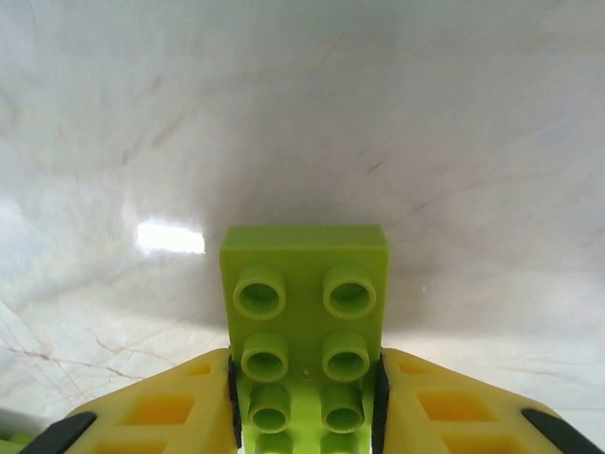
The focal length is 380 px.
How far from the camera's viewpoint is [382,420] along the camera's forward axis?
0.072 metres

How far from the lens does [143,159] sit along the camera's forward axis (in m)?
0.086

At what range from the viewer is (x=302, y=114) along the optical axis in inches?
3.20

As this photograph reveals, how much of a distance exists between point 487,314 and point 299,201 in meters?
0.059

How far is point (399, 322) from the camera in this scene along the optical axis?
0.335ft

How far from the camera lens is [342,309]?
0.074 m

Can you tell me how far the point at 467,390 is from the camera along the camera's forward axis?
69mm

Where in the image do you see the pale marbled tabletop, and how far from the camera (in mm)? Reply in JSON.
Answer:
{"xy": [285, 93], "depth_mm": 80}

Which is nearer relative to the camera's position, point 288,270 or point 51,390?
point 288,270

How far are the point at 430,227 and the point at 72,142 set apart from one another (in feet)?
0.281

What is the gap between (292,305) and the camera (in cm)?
7.7

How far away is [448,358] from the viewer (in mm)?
106

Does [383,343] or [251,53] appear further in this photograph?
[383,343]

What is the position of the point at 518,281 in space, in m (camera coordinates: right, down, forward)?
(0.055, 0.014, 0.096)

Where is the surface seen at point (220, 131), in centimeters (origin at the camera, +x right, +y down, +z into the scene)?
(-1.8, -2.1, 8.3)

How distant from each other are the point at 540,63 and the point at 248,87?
0.194 ft

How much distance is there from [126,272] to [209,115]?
0.048 meters
